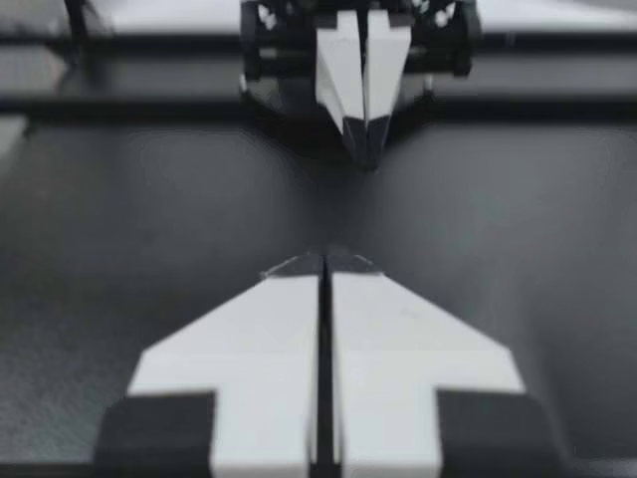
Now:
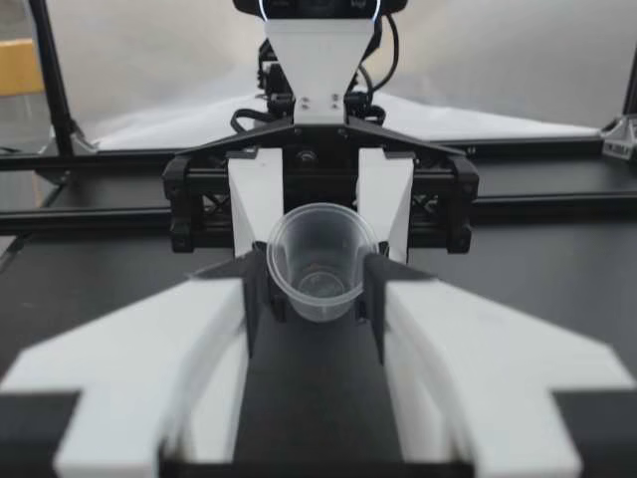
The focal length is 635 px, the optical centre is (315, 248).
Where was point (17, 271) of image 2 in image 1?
[33, 160]
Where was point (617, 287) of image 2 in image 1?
out of view
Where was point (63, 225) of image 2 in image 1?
[77, 111]
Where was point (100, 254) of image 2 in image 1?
[116, 145]
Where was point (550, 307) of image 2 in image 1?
[580, 221]
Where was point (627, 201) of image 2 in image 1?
out of view
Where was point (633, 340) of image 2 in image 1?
out of view
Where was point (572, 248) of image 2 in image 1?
[609, 157]
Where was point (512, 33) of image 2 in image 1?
out of view
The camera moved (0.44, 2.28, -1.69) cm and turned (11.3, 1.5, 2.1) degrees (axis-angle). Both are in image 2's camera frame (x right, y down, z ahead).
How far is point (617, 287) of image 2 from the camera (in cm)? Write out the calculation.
In image 1: out of view, so can't triangulate
Depth by eye ≈ 54.0 cm
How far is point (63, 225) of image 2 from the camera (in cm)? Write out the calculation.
In image 1: (77, 111)
Lens distortion: small
Without the rotation = (77, 111) rotated by (-11.3, -1.5, -2.1) degrees = (61, 247)
Shift in y = 247 − 225 = 22 px
Pixels from centre = 247 − 248 = -1 px
Depth = (focal length × move down − pixels from centre × move ahead) / shift = (635 × 2.28 − (-1) × (-1.69)) / 22 = (1447.8 − 1.69) / 22 = 1446.11 / 22 = 65.7 cm
